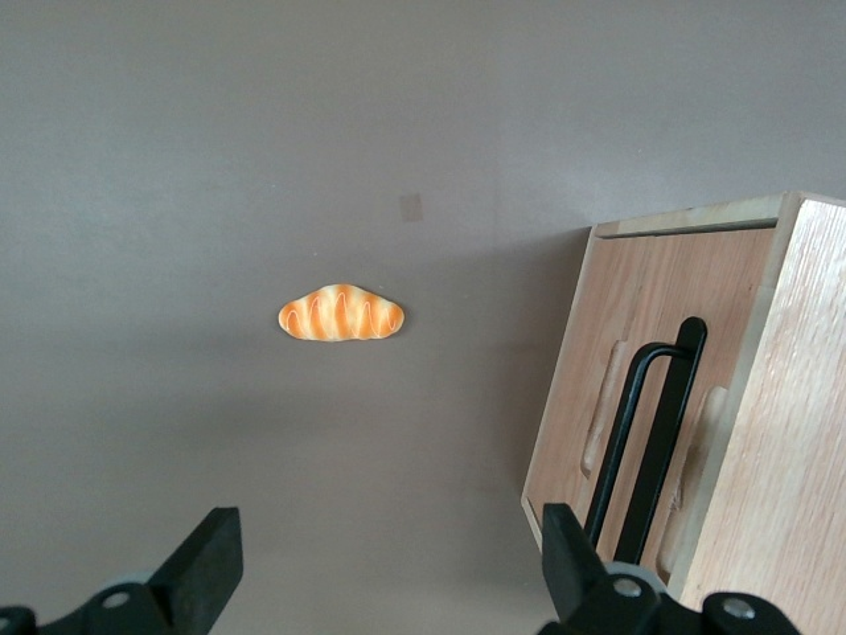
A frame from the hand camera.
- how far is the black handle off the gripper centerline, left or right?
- right by 177 mm
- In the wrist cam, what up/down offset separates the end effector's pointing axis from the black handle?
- up by 7 mm
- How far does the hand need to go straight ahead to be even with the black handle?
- 164 mm
